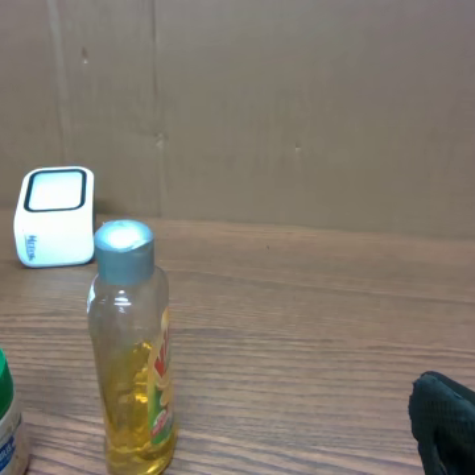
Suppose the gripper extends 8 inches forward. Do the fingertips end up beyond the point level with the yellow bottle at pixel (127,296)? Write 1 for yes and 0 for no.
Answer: 1
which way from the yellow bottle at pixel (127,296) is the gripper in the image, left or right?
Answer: Right.
